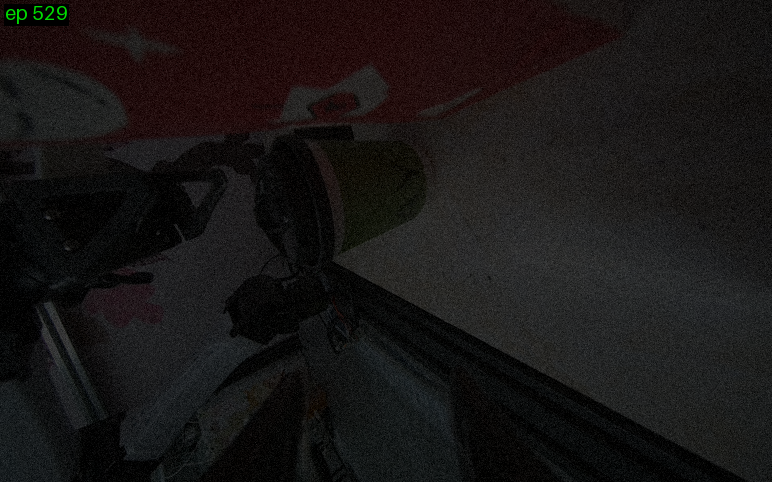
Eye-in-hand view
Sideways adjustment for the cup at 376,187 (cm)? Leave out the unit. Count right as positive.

0.3

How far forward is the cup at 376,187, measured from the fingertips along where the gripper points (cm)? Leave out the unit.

11.1

